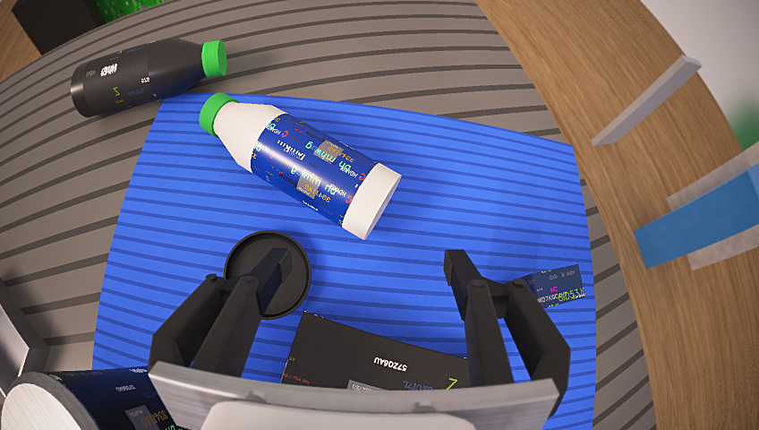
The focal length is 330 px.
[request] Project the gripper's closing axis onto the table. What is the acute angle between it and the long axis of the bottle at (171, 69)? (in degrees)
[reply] 10
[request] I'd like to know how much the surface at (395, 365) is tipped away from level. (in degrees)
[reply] 0
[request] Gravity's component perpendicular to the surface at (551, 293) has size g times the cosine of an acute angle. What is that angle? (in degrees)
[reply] 0
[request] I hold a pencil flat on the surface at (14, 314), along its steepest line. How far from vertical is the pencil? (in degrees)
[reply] 0
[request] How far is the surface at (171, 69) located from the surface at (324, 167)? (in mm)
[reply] 153
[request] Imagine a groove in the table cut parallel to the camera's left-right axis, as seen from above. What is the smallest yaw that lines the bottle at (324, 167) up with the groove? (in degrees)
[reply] 29
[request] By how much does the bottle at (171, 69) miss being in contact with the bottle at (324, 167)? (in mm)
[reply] 30
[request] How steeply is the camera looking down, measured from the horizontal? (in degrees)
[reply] 68
